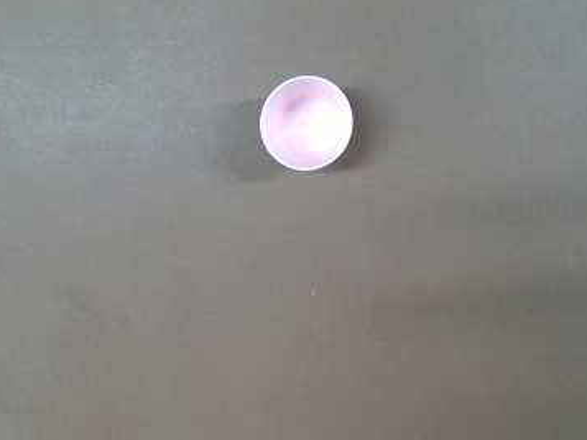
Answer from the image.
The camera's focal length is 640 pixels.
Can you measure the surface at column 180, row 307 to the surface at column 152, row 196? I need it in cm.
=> 11.7 centimetres
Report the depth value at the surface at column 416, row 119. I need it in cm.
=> 62.2 centimetres
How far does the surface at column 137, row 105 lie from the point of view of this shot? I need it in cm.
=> 62.6 centimetres
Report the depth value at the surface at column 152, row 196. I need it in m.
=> 0.637 metres
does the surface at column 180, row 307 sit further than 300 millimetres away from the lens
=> Yes
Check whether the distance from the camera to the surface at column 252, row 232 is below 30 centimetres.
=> No
